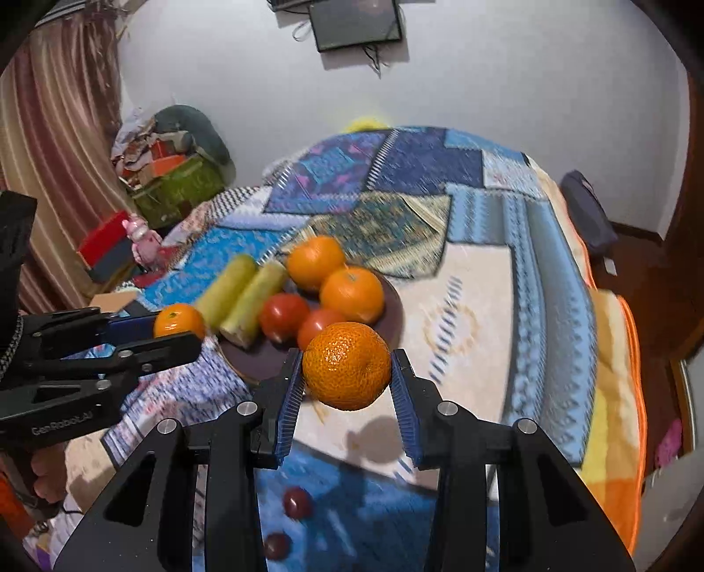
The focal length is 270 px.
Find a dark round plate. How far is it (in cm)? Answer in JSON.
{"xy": [255, 364], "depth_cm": 24.2}
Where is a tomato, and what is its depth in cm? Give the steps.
Location: (282, 314)
Endpoints: (268, 337), (296, 294)
Apparent size = sqrt((296 - 268)**2 + (337 - 294)**2) = 51 px
True size ~ 5.0 cm
Distance from the camera = focal length * true size / apparent size = 270 * 5.0 / 51 = 26.5 cm
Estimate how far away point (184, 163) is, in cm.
126.1
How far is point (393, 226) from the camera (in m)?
0.392
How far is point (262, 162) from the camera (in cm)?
147.4
